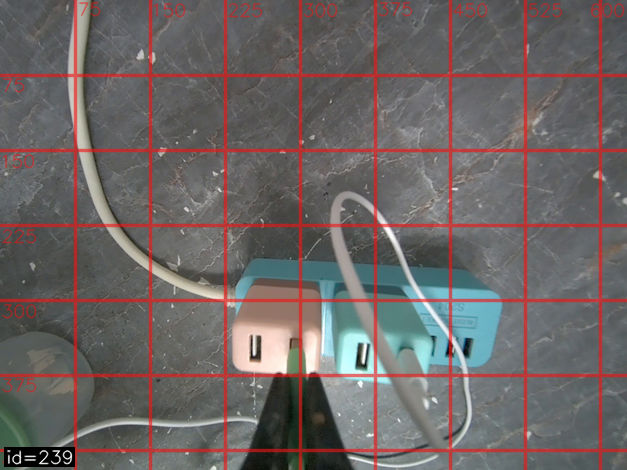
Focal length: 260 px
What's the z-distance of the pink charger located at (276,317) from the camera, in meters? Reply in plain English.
The pink charger located at (276,317) lies at roughly 0.123m from the camera.
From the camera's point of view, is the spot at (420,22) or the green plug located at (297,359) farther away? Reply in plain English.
Of the green plug located at (297,359) and the spot at (420,22), the more remote from the camera is the spot at (420,22).
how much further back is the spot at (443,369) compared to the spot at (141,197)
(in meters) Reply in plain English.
The distance from the camera to the spot at (443,369) exceeds that to the spot at (141,197) by 0.028m.
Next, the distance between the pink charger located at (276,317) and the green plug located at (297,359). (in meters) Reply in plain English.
Measured in 3D, the distance from the pink charger located at (276,317) to the green plug located at (297,359) is 0.029m.
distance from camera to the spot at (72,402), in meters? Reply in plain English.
From the lens, the spot at (72,402) is about 0.188m away.
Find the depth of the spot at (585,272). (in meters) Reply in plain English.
The camera's distance to the spot at (585,272) comes out to 0.188m.
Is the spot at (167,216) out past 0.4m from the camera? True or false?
False
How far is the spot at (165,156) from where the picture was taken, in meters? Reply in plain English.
Seen from the camera, the spot at (165,156) lies at a depth of 0.172m.
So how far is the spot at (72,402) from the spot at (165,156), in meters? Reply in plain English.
The distance from the spot at (72,402) to the spot at (165,156) is 0.187m.
